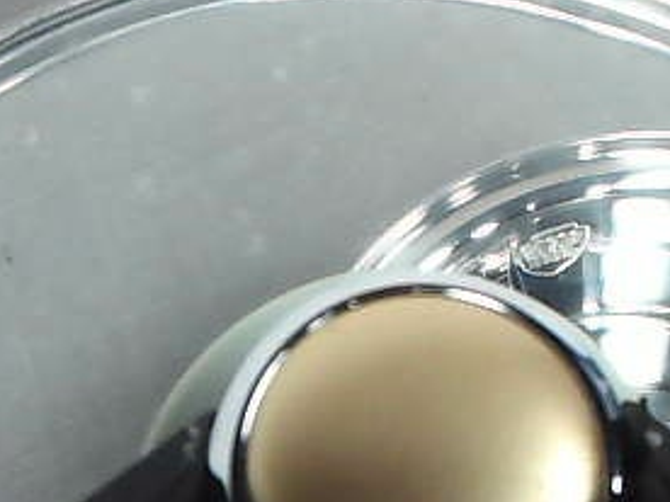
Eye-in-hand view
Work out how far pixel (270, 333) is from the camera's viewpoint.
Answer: around 11.6 cm
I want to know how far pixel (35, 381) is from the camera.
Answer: around 49.7 cm
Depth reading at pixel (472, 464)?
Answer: around 10.8 cm
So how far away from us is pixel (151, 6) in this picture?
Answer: around 19.4 cm
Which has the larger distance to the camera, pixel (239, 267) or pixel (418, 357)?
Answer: pixel (239, 267)
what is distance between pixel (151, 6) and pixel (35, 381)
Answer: around 33.4 cm
